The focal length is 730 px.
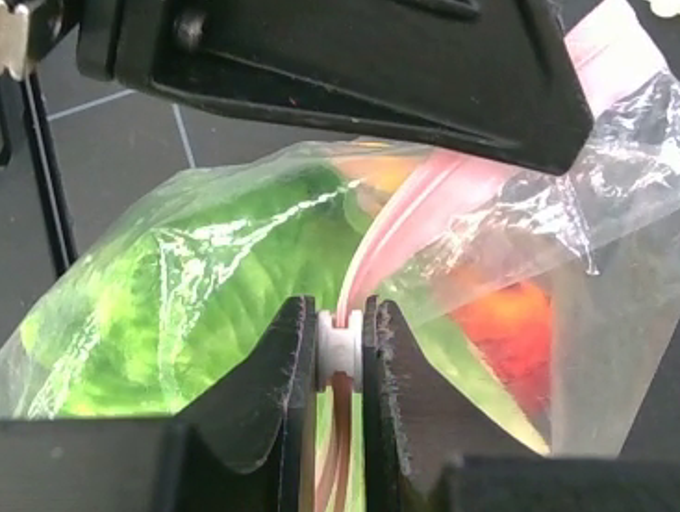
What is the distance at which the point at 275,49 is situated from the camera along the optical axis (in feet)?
0.375

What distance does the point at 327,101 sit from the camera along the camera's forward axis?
0.118 meters

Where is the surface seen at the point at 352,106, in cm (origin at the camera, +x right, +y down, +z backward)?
(0.2, -2.5, -12.0)

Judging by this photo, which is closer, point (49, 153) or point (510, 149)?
point (510, 149)

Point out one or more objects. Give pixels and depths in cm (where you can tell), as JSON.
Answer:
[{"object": "zipper", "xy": [399, 221], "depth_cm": 14.6}, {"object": "red fruit", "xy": [510, 327]}]

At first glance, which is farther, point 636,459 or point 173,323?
point 173,323

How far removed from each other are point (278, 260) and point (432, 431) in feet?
0.350

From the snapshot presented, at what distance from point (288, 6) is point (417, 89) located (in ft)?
0.084

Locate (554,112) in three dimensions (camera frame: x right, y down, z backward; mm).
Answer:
(38, -25, -126)

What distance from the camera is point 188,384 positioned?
0.180 metres

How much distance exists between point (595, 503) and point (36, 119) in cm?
43.0

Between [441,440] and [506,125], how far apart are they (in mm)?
68

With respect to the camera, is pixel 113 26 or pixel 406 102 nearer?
pixel 113 26

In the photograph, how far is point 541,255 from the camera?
0.489ft

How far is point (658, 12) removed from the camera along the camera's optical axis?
1.294 ft

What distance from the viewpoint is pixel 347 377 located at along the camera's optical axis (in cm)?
13.4

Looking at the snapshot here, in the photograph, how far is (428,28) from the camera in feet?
0.375

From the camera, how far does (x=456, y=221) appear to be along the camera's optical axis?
147 millimetres
